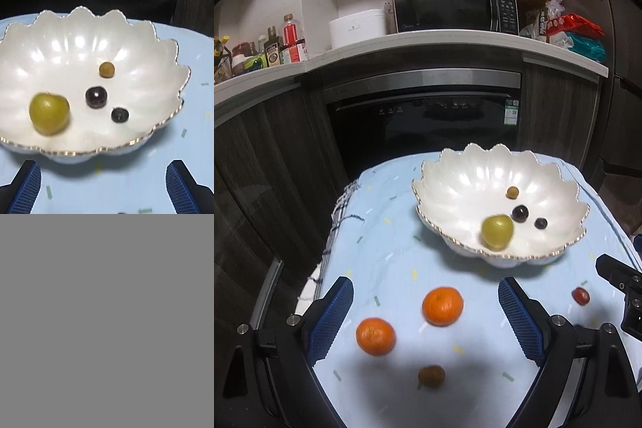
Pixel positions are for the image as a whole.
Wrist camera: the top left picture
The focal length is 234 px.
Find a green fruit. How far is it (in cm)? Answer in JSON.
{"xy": [49, 113], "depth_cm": 25.4}
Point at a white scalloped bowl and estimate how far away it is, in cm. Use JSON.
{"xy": [23, 59], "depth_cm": 34.7}
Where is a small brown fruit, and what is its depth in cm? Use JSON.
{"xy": [106, 69], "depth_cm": 33.4}
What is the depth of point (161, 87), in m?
0.30
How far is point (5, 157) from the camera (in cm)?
25.5
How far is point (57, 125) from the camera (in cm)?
26.2
